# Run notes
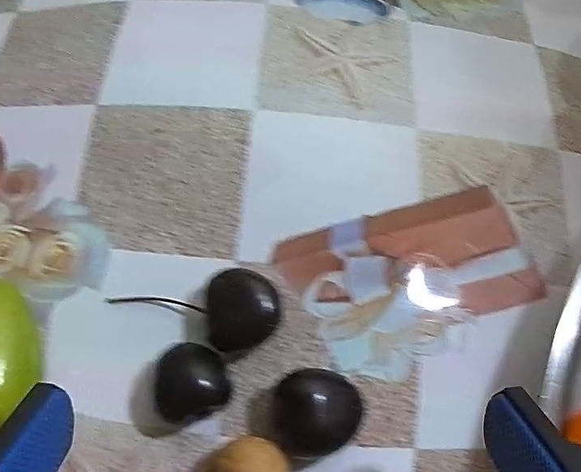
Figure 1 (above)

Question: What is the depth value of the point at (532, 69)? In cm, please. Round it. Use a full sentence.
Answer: In this image, the depth of the point at (532, 69) is roughly 21 cm.

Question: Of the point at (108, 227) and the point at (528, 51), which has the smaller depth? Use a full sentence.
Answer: Comparing the point at (108, 227) with the point at (528, 51), the nearer to the camera is the point at (108, 227).

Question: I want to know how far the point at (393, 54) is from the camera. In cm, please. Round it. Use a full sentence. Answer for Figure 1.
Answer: From the lens, the point at (393, 54) is about 21 cm away.

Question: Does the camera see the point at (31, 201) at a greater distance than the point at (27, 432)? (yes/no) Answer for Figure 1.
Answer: yes

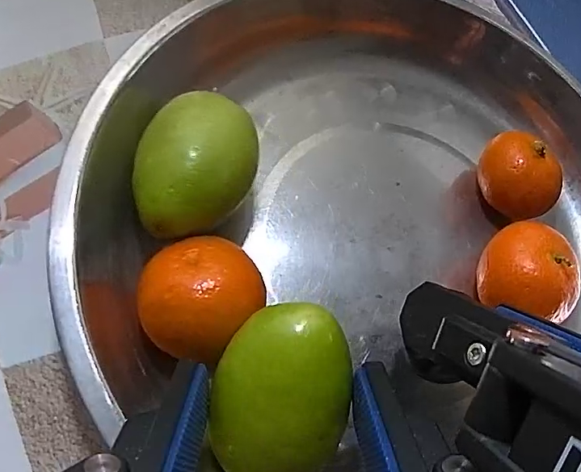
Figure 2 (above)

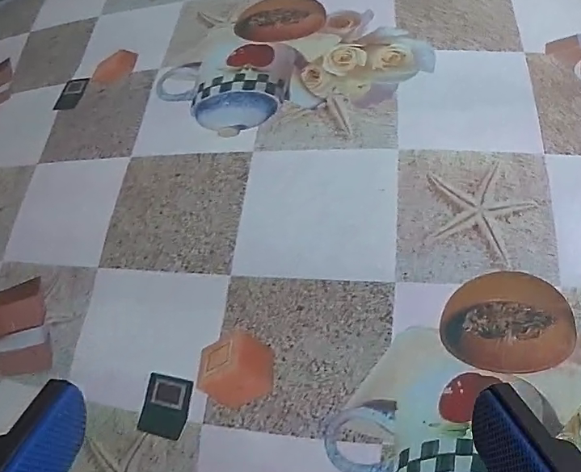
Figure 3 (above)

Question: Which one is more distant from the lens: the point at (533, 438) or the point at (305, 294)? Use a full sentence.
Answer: Comparing the point at (305, 294) and the point at (533, 438), the more distant object is the point at (305, 294).

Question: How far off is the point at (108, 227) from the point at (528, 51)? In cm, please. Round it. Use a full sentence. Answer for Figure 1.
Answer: The direct distance between the point at (528, 51) and the point at (108, 227) works out to 21 cm.

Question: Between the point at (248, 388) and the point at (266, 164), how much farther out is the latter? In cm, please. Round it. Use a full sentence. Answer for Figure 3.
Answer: Behind the point at (248, 388), at a greater camera distance, sits the point at (266, 164), by 4 cm.

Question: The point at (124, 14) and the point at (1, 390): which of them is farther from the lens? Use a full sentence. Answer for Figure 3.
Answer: Of the point at (124, 14) and the point at (1, 390), the more distant from the viewpoint is the point at (124, 14).

